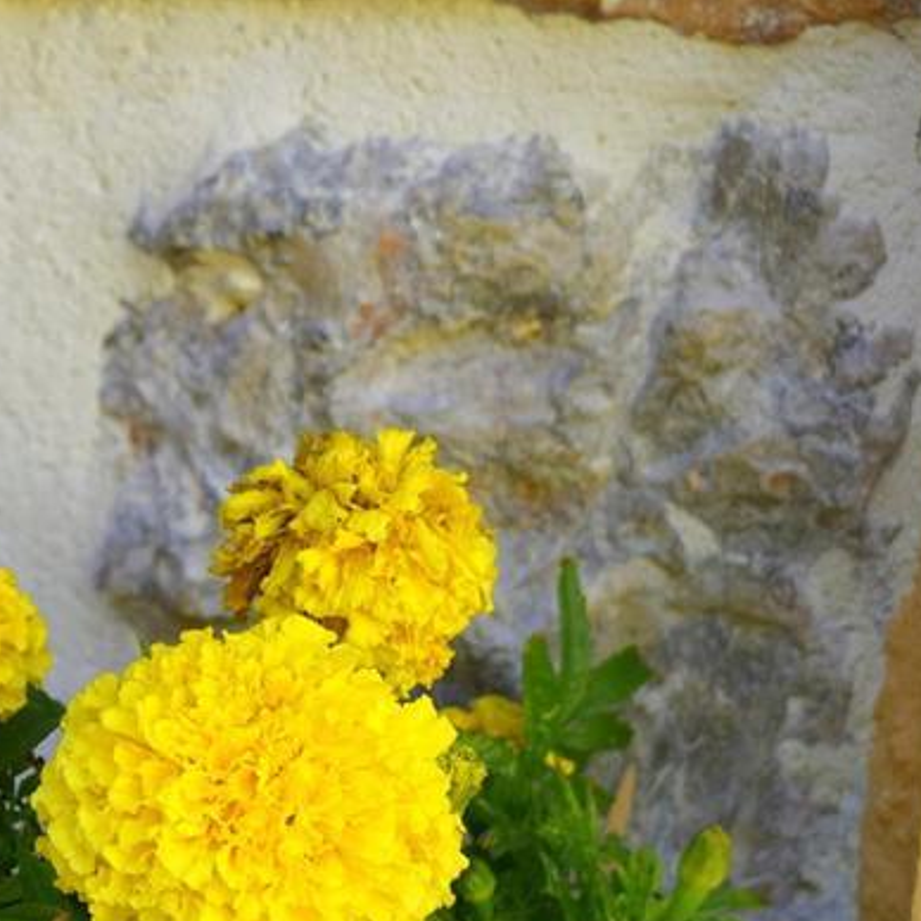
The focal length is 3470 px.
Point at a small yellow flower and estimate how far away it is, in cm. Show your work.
Location: (255, 815)
Edges: (55, 758), (464, 869)
Apparent span = √((464 − 55)² + (869 − 758)²) = 424 px
True span ≈ 7.9 cm
Depth = focal length × true span ÷ apparent span = 3470 × 7.9 ÷ 424 = 64.7 cm
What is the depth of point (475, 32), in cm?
78.0
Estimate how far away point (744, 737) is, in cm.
78.7
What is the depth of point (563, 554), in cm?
79.0
